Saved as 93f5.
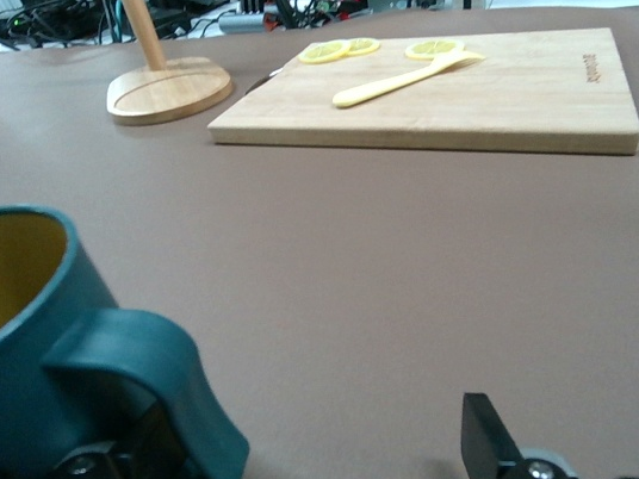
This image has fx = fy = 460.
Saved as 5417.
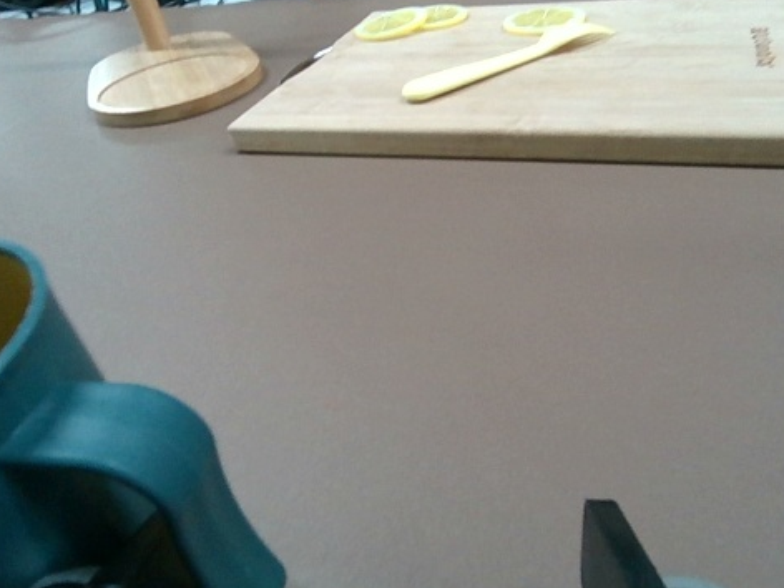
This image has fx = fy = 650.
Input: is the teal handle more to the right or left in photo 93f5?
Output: left
